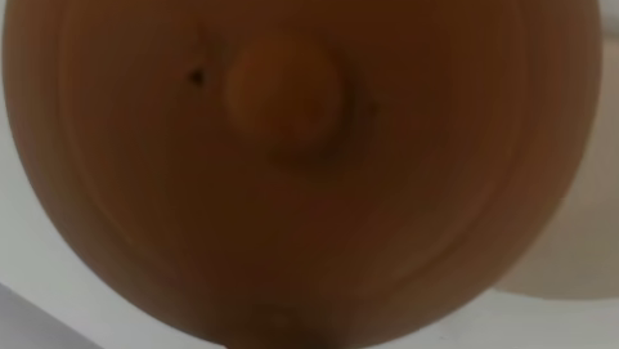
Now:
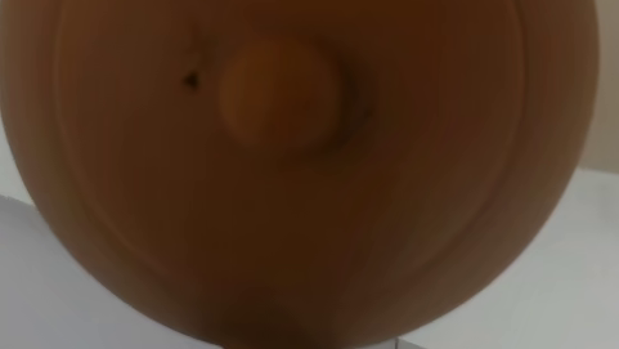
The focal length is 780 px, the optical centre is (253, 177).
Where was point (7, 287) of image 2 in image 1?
out of view
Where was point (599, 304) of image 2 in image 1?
out of view
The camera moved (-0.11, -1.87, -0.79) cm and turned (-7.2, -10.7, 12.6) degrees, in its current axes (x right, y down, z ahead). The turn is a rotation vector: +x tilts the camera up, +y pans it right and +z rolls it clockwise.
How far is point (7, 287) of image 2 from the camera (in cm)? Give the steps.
In image 1: out of view, so can't triangulate
Depth by eye ≈ 35.6 cm
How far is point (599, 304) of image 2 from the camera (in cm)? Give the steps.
In image 1: out of view, so can't triangulate
Depth by eye ≈ 31.1 cm
